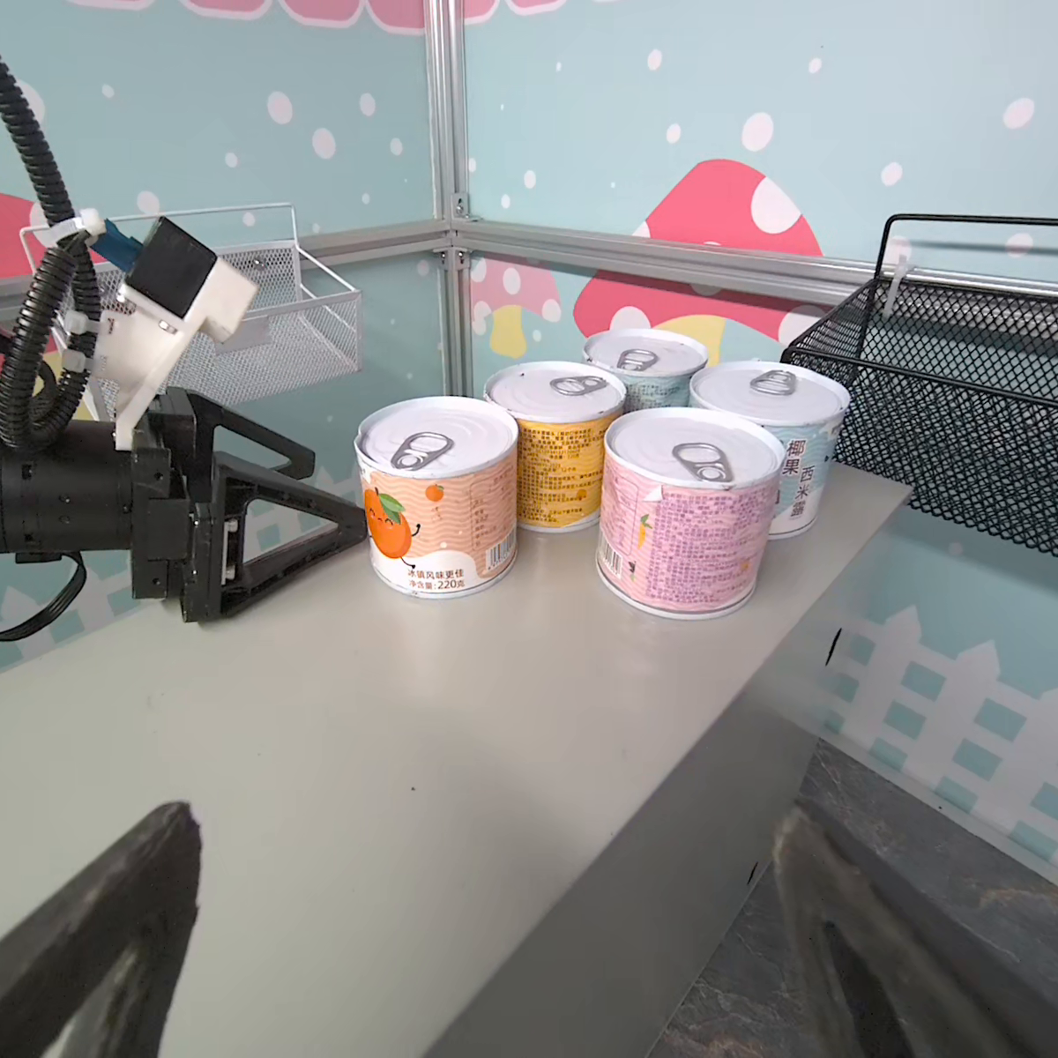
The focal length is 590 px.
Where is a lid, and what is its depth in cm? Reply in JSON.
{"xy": [550, 391], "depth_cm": 31.9}
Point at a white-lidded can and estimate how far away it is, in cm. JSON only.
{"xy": [439, 446], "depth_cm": 26.5}
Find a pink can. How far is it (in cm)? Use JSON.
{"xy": [691, 460], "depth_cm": 24.9}
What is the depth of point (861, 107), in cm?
46.5
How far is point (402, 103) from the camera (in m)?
0.721
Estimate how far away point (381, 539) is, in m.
0.273
